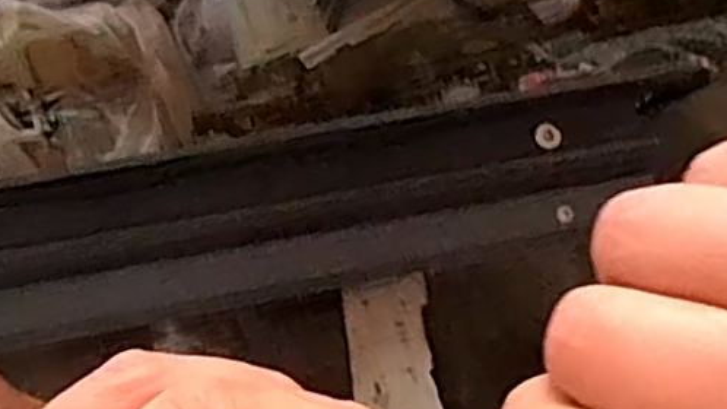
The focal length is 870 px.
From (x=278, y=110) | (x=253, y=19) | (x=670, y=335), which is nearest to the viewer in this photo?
(x=670, y=335)

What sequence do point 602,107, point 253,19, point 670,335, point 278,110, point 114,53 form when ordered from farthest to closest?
point 278,110 → point 114,53 → point 253,19 → point 602,107 → point 670,335

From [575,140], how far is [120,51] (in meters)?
0.60

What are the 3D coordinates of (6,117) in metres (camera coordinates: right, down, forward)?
(-0.366, -0.089, 0.868)

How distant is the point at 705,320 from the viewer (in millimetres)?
152

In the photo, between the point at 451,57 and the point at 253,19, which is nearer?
the point at 253,19

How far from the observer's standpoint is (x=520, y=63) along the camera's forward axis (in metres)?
0.99

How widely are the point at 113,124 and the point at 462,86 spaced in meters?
0.39

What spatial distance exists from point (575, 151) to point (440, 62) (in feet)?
2.02

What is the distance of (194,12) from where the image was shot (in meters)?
0.91

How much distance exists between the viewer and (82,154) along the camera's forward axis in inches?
35.32

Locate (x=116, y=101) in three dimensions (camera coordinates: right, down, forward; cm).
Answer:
(-25.5, -10.6, 87.9)

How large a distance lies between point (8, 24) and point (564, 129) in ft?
2.15

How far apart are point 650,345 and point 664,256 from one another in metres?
0.02

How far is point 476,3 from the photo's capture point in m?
0.78

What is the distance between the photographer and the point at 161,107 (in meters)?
0.87

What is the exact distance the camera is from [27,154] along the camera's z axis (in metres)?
0.88

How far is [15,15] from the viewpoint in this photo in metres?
0.84

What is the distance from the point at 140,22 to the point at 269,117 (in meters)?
0.17

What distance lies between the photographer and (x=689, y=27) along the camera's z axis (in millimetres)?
1021

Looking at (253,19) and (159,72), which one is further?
(159,72)

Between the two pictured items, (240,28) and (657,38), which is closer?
(240,28)

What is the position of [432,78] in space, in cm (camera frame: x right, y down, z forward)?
(7.7, -14.1, 97.3)
